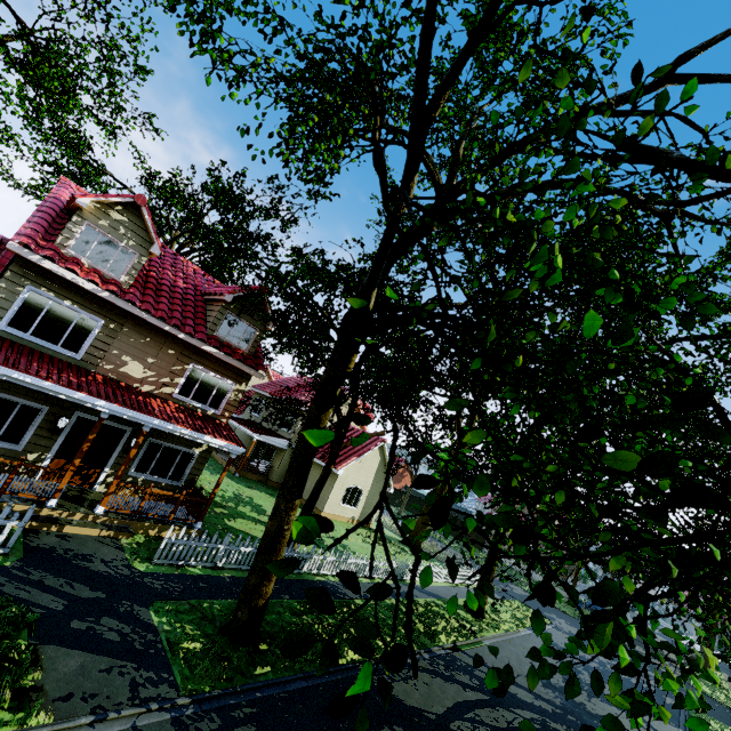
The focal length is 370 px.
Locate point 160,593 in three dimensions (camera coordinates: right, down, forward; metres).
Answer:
(-5.14, 5.71, 9.16)

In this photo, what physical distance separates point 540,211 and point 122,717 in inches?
365

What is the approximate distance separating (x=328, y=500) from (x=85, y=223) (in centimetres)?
2048

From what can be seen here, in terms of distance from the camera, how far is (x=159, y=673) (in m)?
6.94

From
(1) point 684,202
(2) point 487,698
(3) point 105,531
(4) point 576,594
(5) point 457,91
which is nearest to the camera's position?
(4) point 576,594

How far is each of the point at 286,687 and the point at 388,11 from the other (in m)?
15.9

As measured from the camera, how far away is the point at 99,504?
35.2 feet

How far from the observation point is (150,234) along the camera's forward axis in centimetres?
1206

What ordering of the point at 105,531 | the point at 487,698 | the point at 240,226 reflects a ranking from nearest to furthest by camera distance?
the point at 105,531 → the point at 487,698 → the point at 240,226

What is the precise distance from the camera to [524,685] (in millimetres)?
13664

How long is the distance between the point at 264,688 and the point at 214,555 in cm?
542

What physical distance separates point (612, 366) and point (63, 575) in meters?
12.3

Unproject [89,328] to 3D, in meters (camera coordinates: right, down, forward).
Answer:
(-8.61, -1.16, 11.41)

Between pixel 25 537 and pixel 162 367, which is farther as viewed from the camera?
pixel 162 367

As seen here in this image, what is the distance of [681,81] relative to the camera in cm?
785

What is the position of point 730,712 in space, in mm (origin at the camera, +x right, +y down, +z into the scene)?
(23463, 22288, 23500)

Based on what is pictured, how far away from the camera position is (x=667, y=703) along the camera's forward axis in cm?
1947

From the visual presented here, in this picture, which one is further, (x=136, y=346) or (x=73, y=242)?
(x=136, y=346)

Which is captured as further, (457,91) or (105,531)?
(457,91)

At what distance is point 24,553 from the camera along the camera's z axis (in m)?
8.34

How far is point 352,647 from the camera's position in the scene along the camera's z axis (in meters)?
2.05

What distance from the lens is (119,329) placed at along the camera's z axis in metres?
11.9

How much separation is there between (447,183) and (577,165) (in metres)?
9.97
